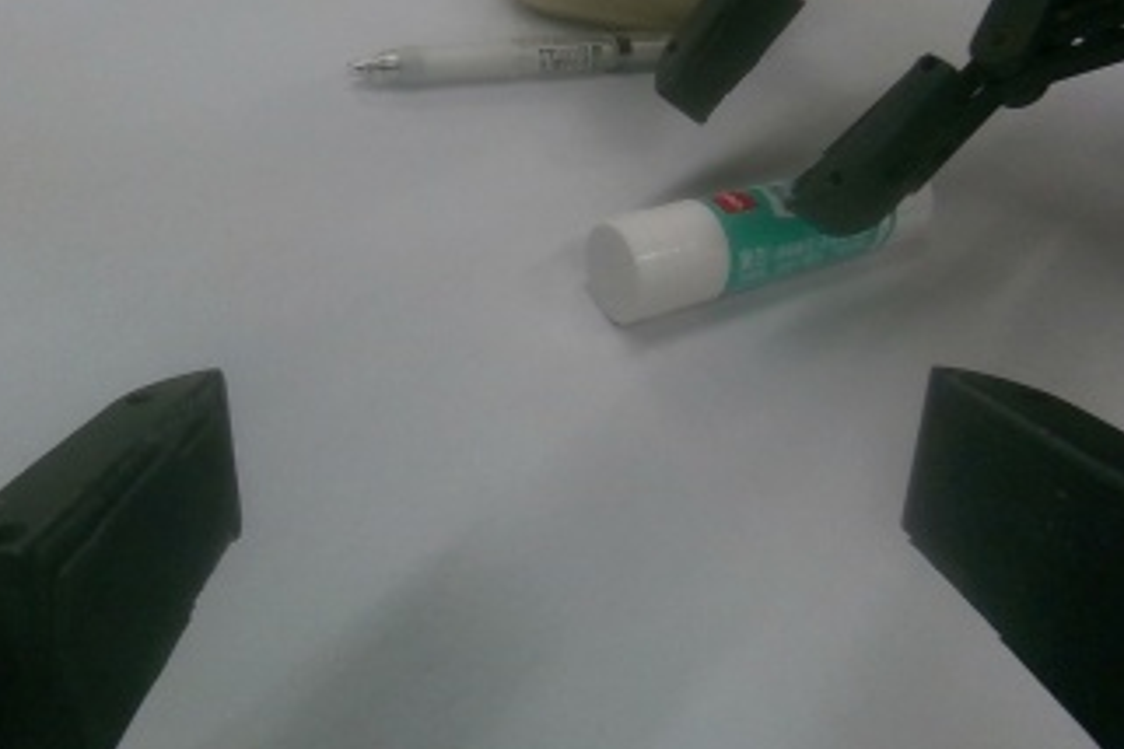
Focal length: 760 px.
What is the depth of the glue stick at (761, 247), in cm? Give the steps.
True size: about 2.4 cm
Edges: (745, 190), (771, 281)
Apparent size = sqrt((771 - 745)^2 + (281 - 190)^2) = 95 px
Distance = focal length * true size / apparent size = 760 * 2.4 / 95 = 19.2 cm
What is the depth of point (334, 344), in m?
0.179
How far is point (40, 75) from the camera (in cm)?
23.2
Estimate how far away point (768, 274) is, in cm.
19.3
